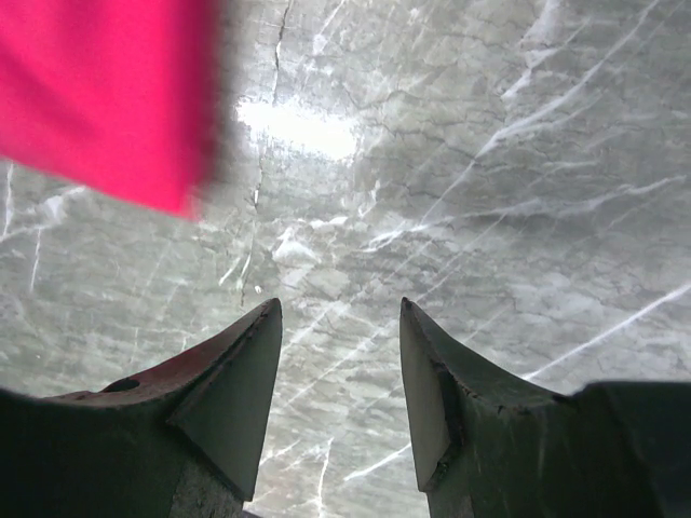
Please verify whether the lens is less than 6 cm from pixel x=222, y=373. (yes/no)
No
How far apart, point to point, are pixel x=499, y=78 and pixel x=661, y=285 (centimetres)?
11.6 cm
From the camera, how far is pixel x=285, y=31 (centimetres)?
16.1 cm
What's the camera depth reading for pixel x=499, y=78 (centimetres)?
15.4 cm
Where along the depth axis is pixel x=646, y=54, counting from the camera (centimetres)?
14.1 cm
